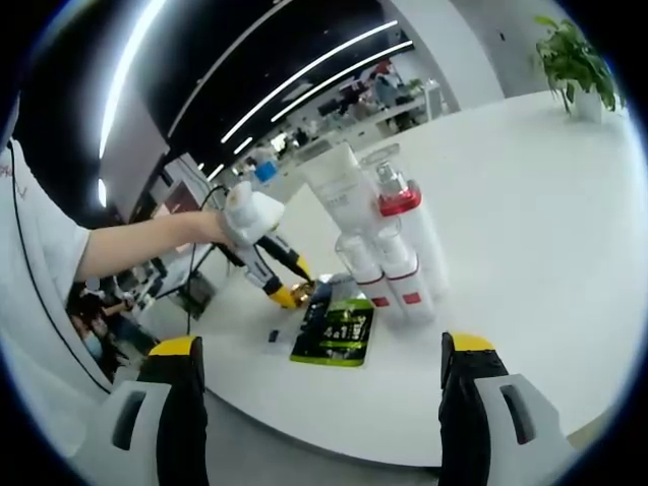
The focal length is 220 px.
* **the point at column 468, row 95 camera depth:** 1.66 m
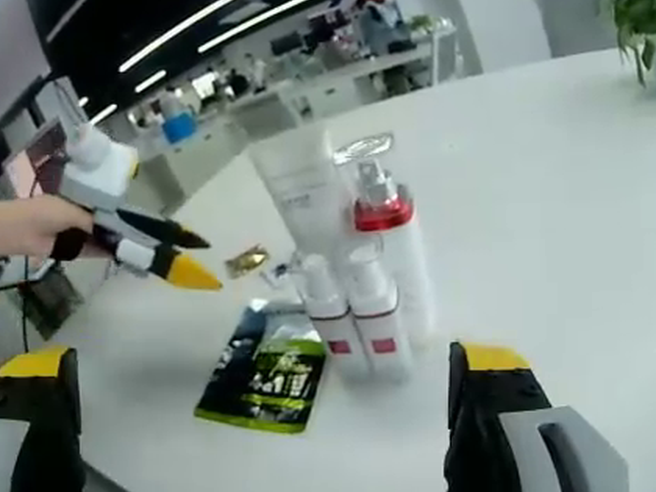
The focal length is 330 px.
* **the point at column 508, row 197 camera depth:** 0.37 m
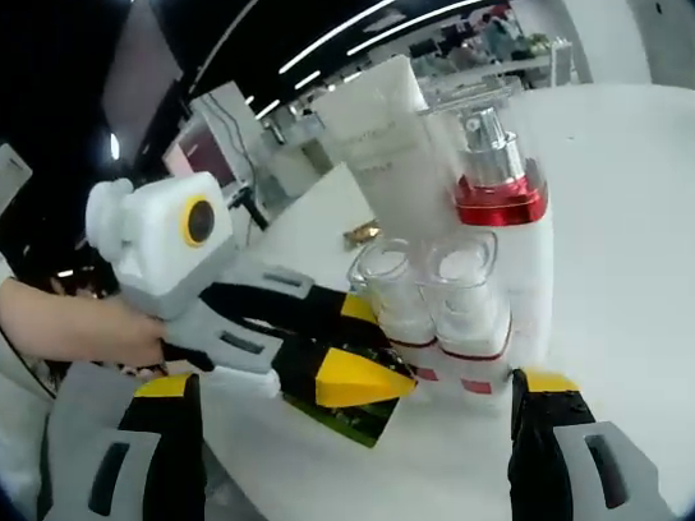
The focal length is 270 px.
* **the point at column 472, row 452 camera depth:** 0.12 m
